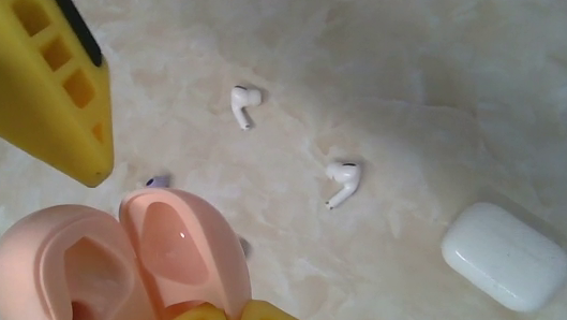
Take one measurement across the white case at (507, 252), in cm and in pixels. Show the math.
Actual size ~ 4.4 cm
Edge pixels: (482, 290), (526, 224)
Size in pixels = sqrt((526 - 482)**2 + (290 - 224)**2) = 79 px
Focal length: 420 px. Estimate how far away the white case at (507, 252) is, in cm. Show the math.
Depth = focal length * actual size / size in pixels = 420 * 4.4 / 79 = 23.4 cm
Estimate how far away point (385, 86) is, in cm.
29.1
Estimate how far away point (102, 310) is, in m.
0.081
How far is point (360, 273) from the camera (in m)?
0.264
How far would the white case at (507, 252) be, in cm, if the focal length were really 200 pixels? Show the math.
Depth = focal length * actual size / size in pixels = 200 * 4.4 / 79 = 11.1 cm
